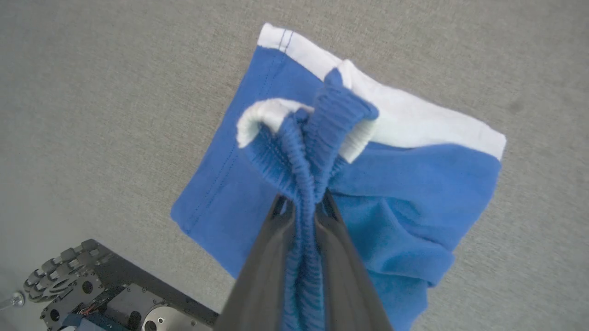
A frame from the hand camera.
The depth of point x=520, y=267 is 14.7 cm.
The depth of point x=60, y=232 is 21.2 cm.
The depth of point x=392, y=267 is 12.0 cm.
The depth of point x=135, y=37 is 18.1 cm.
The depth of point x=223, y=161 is 16.1 cm.
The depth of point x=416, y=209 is 13.0 cm.
